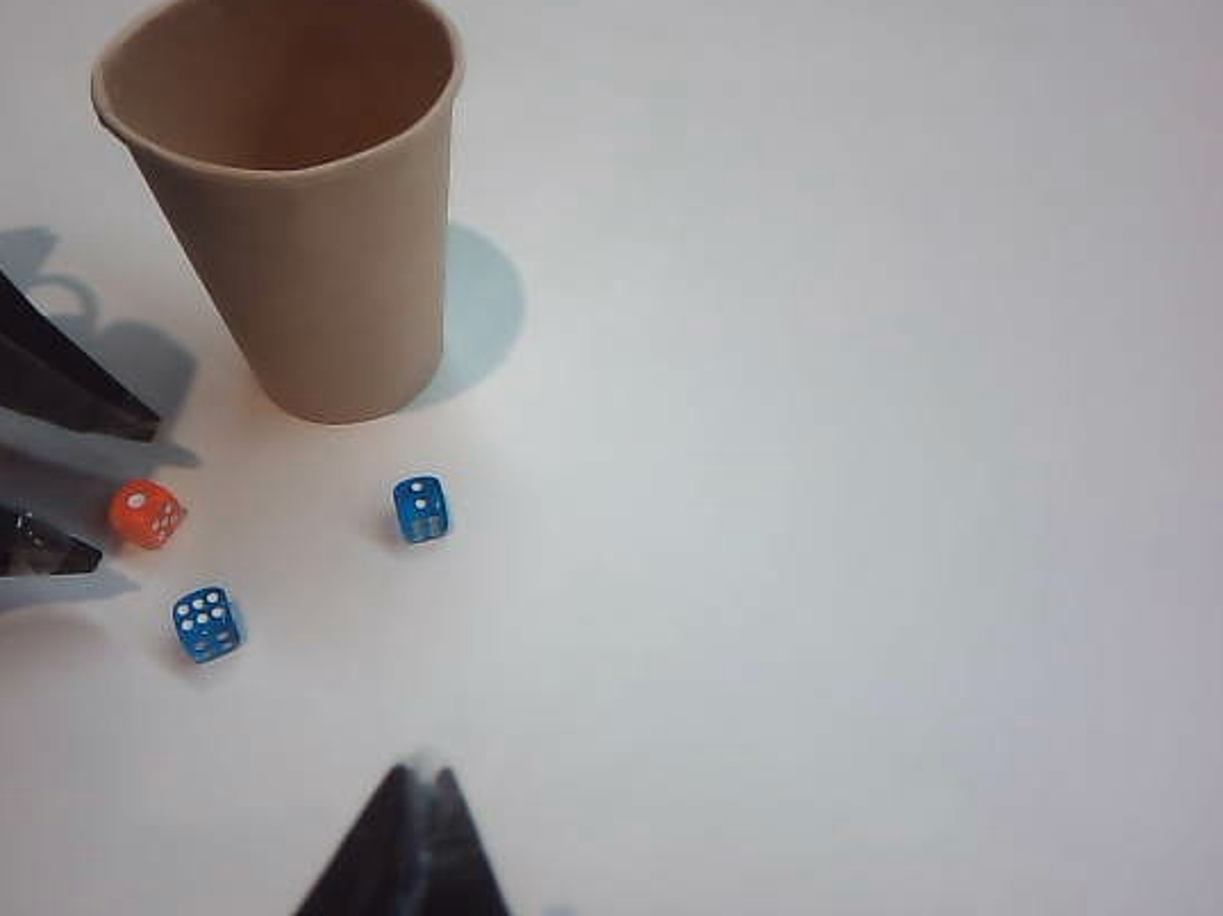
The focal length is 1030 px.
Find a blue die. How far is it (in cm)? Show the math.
Position in the image: (421, 505)
Edges: (413, 479), (428, 538)
Size in the image = √((428 - 413)² + (538 - 479)²) = 61 px
Actual size ≈ 1.5 cm
Depth = focal length × actual size / size in the image = 1030 × 1.5 / 61 = 25.3 cm
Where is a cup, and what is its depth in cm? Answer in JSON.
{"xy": [280, 98], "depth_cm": 25.9}
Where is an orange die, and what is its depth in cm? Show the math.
Position in the image: (148, 512)
Edges: (120, 488), (170, 538)
Size in the image = √((170 - 120)² + (538 - 488)²) = 71 px
Actual size ≈ 1.7 cm
Depth = focal length × actual size / size in the image = 1030 × 1.7 / 71 = 24.7 cm
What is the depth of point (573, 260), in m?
0.310
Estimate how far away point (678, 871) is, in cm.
20.3
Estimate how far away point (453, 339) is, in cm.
29.2
